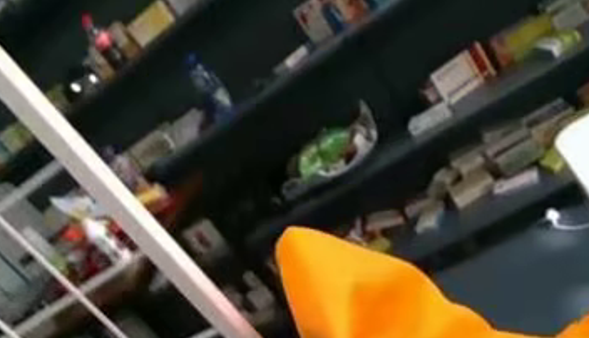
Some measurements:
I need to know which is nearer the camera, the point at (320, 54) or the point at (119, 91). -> the point at (320, 54)
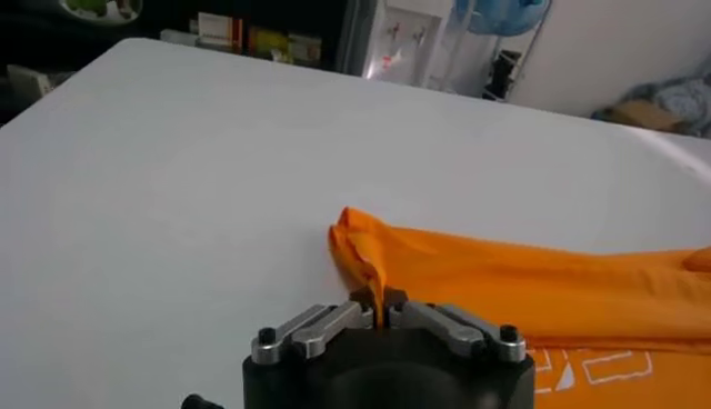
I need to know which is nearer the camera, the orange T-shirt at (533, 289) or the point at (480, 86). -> the orange T-shirt at (533, 289)
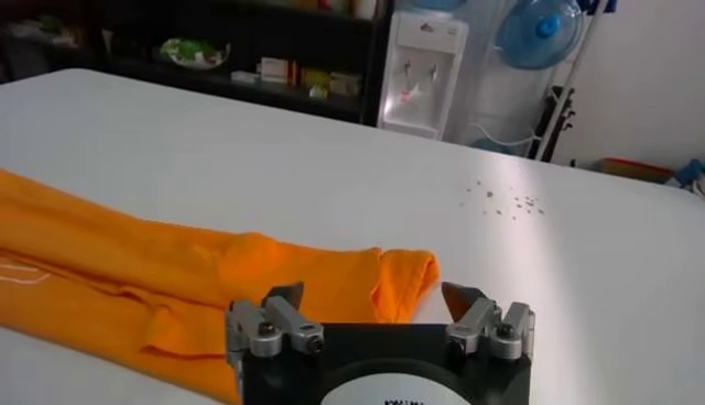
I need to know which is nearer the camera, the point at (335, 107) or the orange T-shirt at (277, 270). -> the orange T-shirt at (277, 270)
